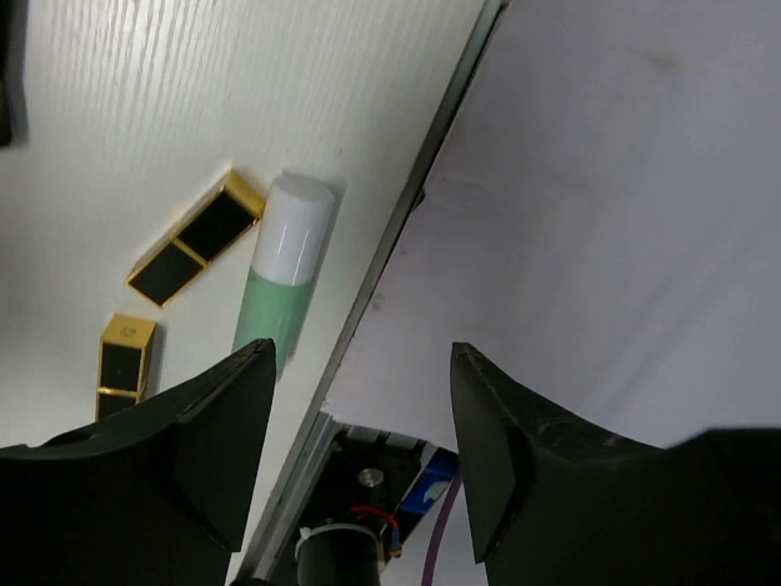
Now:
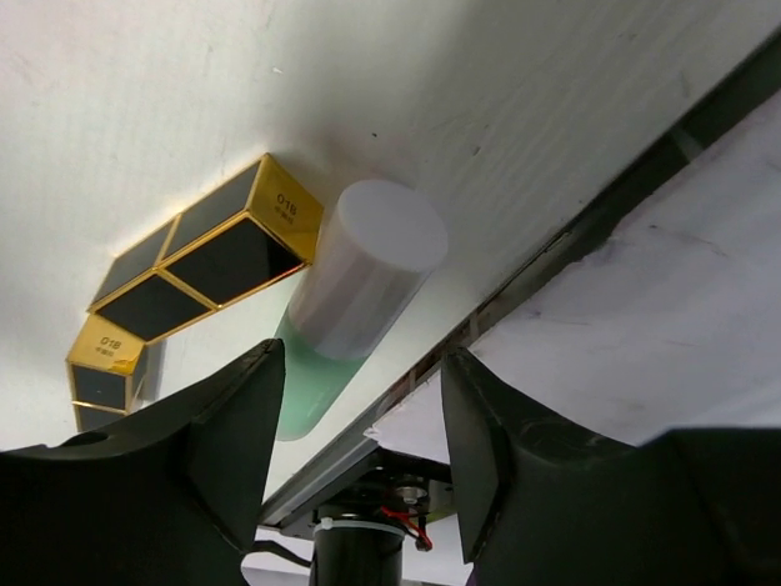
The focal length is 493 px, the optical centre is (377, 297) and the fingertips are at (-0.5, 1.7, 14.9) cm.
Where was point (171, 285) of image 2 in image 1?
[179, 250]
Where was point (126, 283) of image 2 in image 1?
[151, 254]
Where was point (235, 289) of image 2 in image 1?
[218, 245]
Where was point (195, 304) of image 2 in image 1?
[193, 263]
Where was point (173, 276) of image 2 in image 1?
[181, 242]
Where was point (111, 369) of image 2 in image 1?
[131, 344]
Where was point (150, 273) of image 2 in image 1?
[167, 242]
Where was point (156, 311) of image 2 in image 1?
[168, 276]
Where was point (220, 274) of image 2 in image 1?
[209, 235]
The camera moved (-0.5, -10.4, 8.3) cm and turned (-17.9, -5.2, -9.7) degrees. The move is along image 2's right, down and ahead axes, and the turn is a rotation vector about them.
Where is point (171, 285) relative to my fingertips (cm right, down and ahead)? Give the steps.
Same point in image 1: (179, 250)
Lens distortion: small
With the camera's turn undone = (179, 250) rotated by (17.9, 5.2, 9.7) degrees = (238, 57)
Parallax in y = 57 - 285 = -228 px
Pixels from centre = 57 - 297 = -240 px
Depth = (focal length · move down - pixels from centre · move ahead) / parallax = (493 · (-10.4) - (-240) · 8.3) / (-228) = (-5127.2 - (-1992)) / (-228) = -3135.2 / (-228) = 13.8 cm
Right of the camera = (x - centre x) · depth / focal length = (171 - 377) · 13.8 / 493 = -5.8 cm
Down from the camera = (y - centre y) · depth / focal length = (285 - 297) · 13.8 / 493 = -0.3 cm
Offset = (right, down, depth) - fingertips = (-5.8, -0.3, 13.8) - (-0.5, 1.7, 14.9) = (-5.3, -2.0, -1.1) cm
Is that point where the fingertips would close? no
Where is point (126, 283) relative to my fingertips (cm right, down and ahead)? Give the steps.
Same point in image 1: (151, 254)
Lens distortion: small
With the camera's turn undone = (151, 254) rotated by (17.9, 5.2, 9.7) degrees = (210, 57)
Parallax in y = 57 - 283 = -226 px
Pixels from centre = 57 - 297 = -240 px
Depth = (focal length · move down - pixels from centre · move ahead) / parallax = (493 · (-10.4) - (-240) · 8.3) / (-226) = (-5127.2 - (-1992)) / (-226) = -3135.2 / (-226) = 13.9 cm
Right of the camera = (x - centre x) · depth / focal length = (126 - 377) · 13.9 / 493 = -7.1 cm
Down from the camera = (y - centre y) · depth / focal length = (283 - 297) · 13.9 / 493 = -0.4 cm
Offset = (right, down, depth) - fingertips = (-7.1, -0.4, 13.9) - (-0.5, 1.7, 14.9) = (-6.6, -2.1, -1.0) cm
Is that point where the fingertips would close? no
